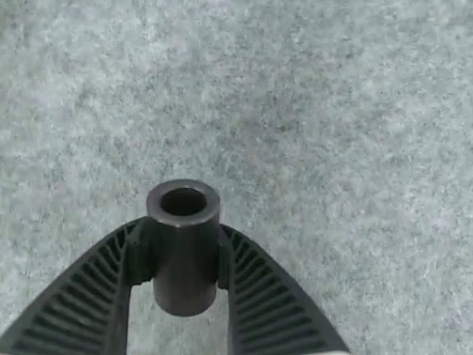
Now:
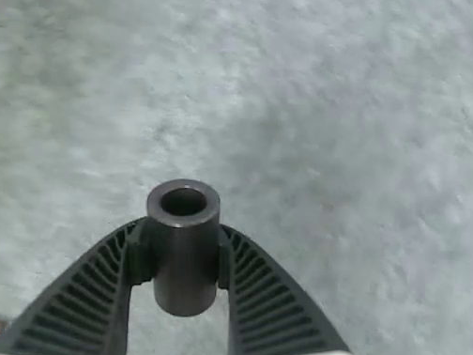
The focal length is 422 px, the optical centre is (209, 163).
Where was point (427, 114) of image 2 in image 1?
[354, 24]
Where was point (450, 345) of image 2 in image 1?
[407, 251]
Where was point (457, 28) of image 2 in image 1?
out of view
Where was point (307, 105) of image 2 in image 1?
[230, 39]
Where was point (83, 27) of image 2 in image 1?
out of view
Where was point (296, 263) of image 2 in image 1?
[244, 202]
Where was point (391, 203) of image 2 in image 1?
[330, 123]
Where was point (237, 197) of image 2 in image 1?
[174, 149]
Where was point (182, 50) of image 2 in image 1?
[87, 4]
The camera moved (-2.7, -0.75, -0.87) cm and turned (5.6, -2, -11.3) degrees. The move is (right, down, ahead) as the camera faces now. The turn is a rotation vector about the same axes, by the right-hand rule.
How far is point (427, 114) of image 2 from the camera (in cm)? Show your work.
Match in image 1: (354, 24)
Lens distortion: small
Without the rotation = (354, 24) rotated by (-5.6, 2, 11.3) degrees = (387, 98)
Shift in x = 387 - 427 = -40 px
Pixels from centre = 387 - 209 = 178 px
Depth = (focal length * move right - pixels from centre * move ahead) / shift = (422 * (-2.7) - 178 * (-0.87)) / (-40) = (-1139.4 - (-154.86)) / (-40) = -984.54 / (-40) = 24.6 cm
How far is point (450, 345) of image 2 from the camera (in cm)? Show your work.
Match in image 1: (407, 251)
Lens distortion: small
Without the rotation = (407, 251) rotated by (-5.6, 2, 11.3) degrees = (405, 338)
Shift in x = 405 - 450 = -45 px
Pixels from centre = 405 - 209 = 196 px
Depth = (focal length * move right - pixels from centre * move ahead) / shift = (422 * (-2.7) - 196 * (-0.87)) / (-45) = (-1139.4 - (-170.52)) / (-45) = -968.88 / (-45) = 21.5 cm
